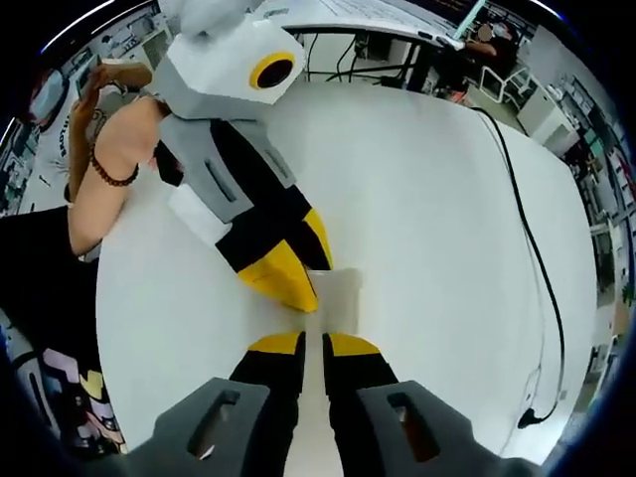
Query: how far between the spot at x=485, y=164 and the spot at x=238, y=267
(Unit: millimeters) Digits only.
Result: 308
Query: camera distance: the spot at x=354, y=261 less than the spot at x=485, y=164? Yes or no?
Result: Yes.
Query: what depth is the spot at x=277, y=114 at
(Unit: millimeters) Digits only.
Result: 210
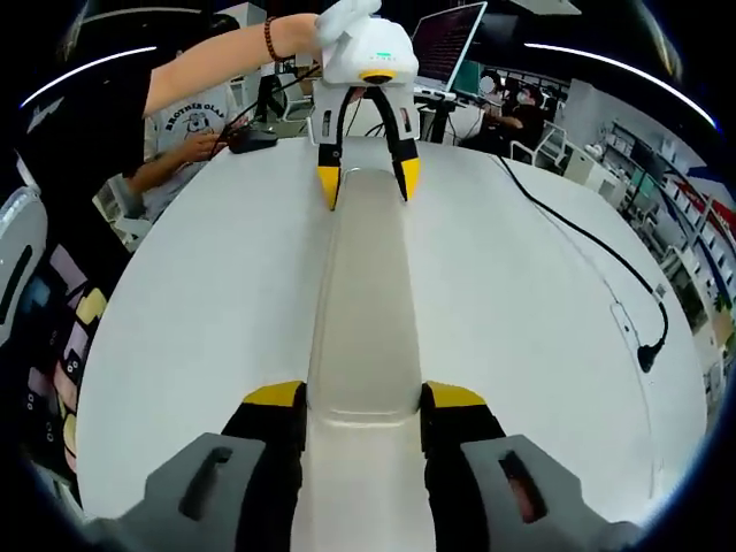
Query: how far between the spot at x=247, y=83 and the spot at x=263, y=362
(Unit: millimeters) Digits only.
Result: 2987
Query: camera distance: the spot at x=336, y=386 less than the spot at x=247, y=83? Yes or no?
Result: Yes.
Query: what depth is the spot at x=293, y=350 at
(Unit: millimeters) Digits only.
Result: 142
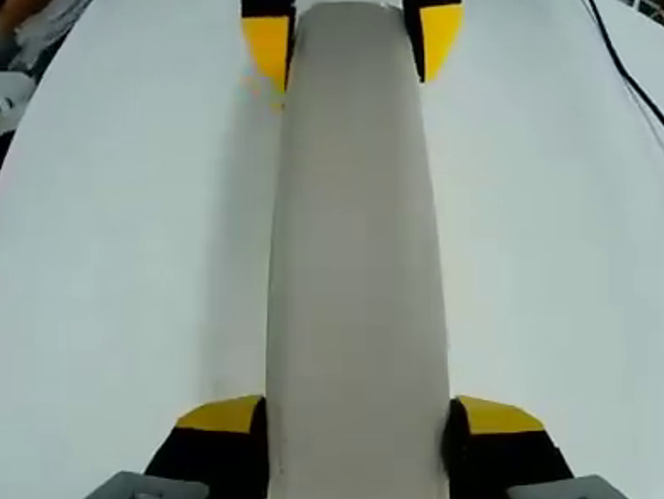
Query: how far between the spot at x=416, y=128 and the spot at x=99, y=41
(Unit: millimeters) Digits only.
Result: 290
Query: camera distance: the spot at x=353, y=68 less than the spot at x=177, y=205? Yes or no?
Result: Yes.
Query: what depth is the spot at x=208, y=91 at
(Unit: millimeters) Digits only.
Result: 206
